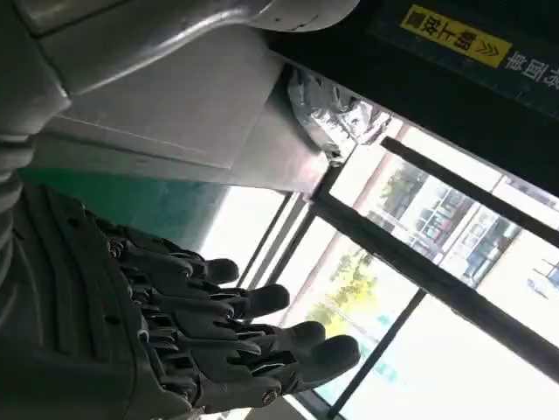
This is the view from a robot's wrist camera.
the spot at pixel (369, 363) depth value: 296.3 cm
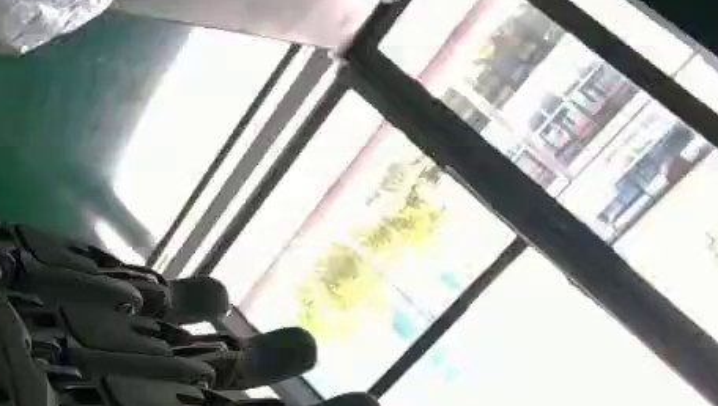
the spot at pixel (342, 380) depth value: 330.5 cm
